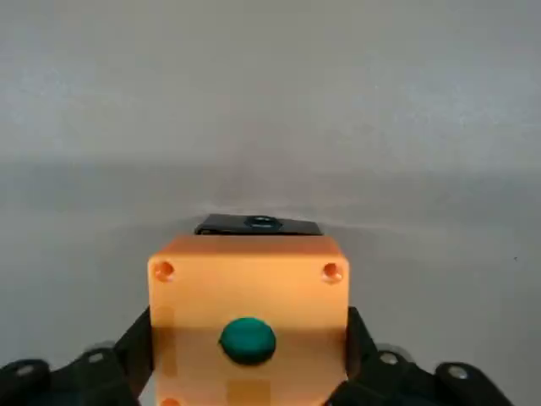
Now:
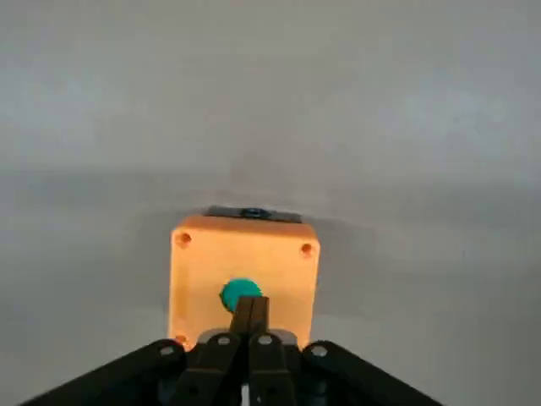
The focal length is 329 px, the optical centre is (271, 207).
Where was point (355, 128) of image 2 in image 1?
[382, 114]
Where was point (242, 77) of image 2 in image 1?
[242, 54]
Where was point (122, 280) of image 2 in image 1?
[103, 305]
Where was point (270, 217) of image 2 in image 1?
[281, 229]
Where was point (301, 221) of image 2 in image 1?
[321, 231]
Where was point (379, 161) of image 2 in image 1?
[412, 155]
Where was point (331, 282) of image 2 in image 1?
[355, 301]
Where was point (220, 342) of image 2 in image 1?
on the gripper
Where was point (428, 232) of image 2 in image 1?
[470, 238]
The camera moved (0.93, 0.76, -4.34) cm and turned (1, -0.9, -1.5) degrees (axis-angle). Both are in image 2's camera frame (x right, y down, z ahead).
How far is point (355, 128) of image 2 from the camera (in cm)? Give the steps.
Same point in image 1: (382, 114)
Lens distortion: small
With the camera's turn undone = (382, 114) rotated by (-1, 0.9, 1.5) degrees = (390, 123)
Shift in x = 390 − 355 = 35 px
Pixels from centre = 390 − 271 = 119 px
Depth = (focal length × move right − pixels from centre × move ahead) / shift = (329 × 0.93 − 119 × (-4.34)) / 35 = (305.97 − (-516.46)) / 35 = 822.43 / 35 = 23.5 cm
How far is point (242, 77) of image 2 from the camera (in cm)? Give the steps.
Same point in image 1: (242, 54)
Lens distortion: small
With the camera's turn undone = (242, 54) rotated by (-1, 0.9, 1.5) degrees = (251, 60)
Shift in y = 60 − 77 = -17 px
Pixels from centre = 60 − 207 = -147 px
Depth = (focal length × move down − pixels from centre × move ahead) / shift = (329 × 0.76 − (-147) × (-4.34)) / (-17) = (250.04 − 637.98) / (-17) = -387.94 / (-17) = 22.8 cm
